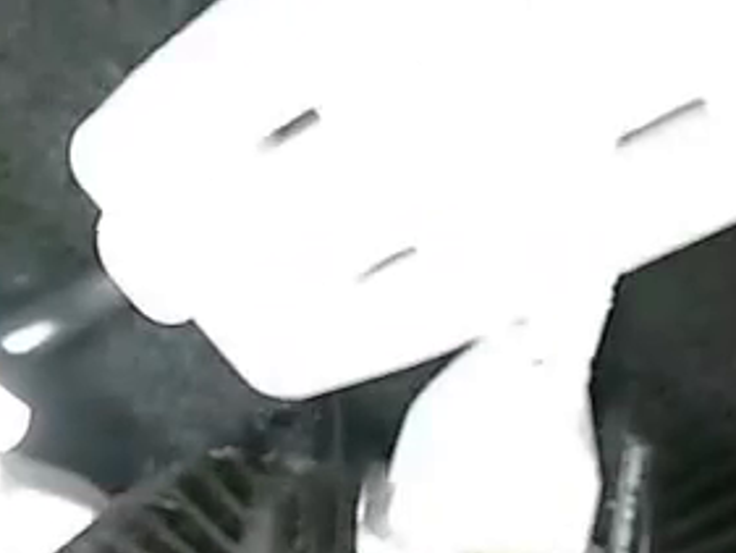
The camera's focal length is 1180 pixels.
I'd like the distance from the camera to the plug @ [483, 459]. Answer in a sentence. The picture puts the plug @ [483, 459] at a depth of 11.1 cm.
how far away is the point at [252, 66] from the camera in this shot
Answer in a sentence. Seen from the camera, the point at [252, 66] lies at a depth of 8.0 cm.
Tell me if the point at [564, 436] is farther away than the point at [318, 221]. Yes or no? Yes
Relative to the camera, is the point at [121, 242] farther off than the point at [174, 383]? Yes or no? No
